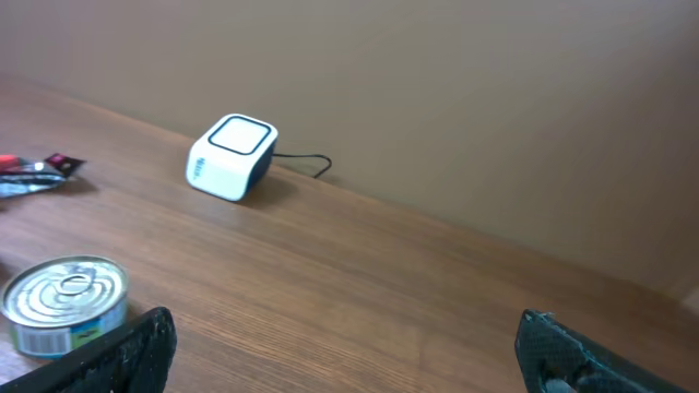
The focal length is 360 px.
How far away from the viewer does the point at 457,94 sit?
0.563m

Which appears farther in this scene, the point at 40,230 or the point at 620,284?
the point at 620,284

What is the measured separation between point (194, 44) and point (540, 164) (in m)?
0.617

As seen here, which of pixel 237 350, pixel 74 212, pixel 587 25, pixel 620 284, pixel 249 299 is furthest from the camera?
pixel 620 284

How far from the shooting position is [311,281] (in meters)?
0.395

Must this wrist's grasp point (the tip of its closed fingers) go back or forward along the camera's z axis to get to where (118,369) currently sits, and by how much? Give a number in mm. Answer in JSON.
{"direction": "back", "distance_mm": 23}

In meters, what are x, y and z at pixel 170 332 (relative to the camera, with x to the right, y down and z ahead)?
(-0.046, 0.036, 0.093)

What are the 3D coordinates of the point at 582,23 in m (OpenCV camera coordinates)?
(0.336, -0.245, 0.498)

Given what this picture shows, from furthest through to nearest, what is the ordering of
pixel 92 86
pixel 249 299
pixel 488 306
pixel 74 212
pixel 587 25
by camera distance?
pixel 92 86
pixel 587 25
pixel 488 306
pixel 74 212
pixel 249 299

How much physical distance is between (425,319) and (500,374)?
0.089 metres

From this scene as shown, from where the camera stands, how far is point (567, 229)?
0.615m

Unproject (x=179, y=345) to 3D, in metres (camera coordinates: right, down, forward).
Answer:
(-0.133, 0.120, 0.281)

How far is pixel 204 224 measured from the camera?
1.421 feet

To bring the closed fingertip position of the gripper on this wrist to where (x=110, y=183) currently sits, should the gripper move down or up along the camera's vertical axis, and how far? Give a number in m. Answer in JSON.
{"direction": "up", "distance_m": 0.050}

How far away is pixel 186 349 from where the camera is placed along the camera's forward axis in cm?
28.0

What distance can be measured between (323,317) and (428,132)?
36.8 centimetres

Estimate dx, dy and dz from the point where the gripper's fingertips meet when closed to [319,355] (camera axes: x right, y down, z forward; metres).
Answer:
(-0.023, 0.106, 0.216)

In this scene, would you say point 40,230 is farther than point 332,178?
No

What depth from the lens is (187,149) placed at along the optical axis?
0.604 m

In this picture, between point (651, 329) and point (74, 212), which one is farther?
point (651, 329)

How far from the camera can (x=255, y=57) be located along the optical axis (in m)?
0.596

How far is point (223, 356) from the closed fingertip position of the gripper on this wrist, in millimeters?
234

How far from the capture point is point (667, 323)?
53.5 cm

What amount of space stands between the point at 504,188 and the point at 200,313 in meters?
0.511

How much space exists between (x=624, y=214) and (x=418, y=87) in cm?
40.6

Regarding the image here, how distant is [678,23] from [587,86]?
0.412ft

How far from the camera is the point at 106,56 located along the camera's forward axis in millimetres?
640
